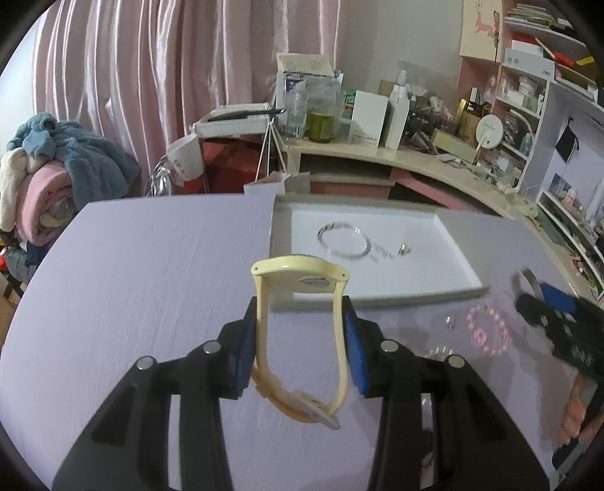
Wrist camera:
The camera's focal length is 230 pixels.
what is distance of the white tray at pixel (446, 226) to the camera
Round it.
About 35 cm.
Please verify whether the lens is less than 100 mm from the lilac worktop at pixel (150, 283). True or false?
false
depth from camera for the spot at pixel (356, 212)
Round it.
Somewhere near 37 cm.
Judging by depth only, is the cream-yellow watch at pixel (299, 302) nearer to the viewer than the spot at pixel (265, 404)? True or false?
false
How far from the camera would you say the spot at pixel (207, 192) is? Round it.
It's 67 cm away.
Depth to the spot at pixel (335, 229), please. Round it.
34 cm from the camera.
